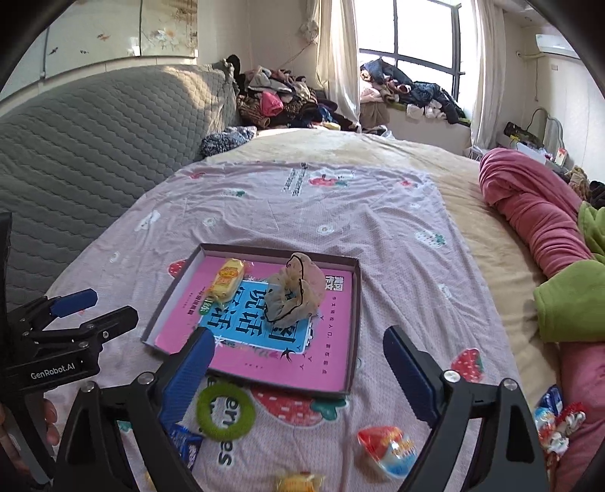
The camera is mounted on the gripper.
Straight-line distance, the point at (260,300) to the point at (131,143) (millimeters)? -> Around 837 mm.
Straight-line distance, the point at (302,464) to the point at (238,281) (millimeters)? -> Around 289 mm.
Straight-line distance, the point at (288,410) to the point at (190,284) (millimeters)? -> Around 274 mm.
